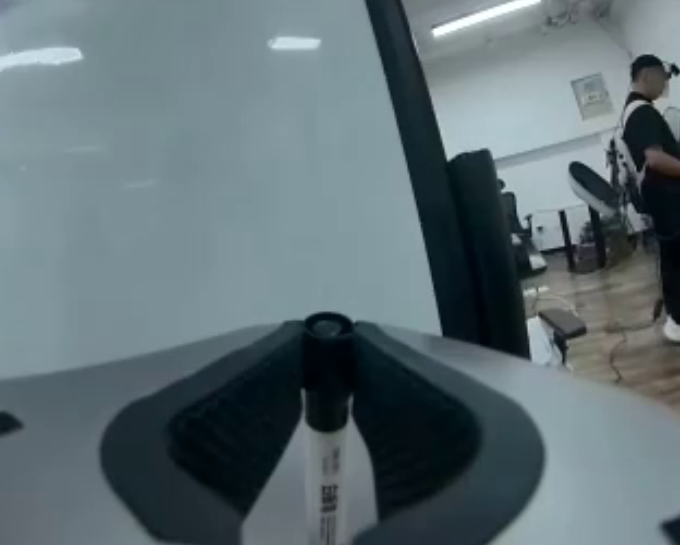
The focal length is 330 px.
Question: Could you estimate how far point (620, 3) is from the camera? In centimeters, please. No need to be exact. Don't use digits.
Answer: two hundred sixty-eight centimetres

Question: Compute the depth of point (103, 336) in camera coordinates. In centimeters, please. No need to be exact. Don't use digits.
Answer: nineteen centimetres

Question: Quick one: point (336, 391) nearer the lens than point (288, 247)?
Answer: yes

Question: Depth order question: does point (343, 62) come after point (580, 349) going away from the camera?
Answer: no

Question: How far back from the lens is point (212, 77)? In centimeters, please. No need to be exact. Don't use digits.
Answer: sixteen centimetres

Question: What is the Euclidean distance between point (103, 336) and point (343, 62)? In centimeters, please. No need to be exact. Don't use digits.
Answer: twenty-two centimetres

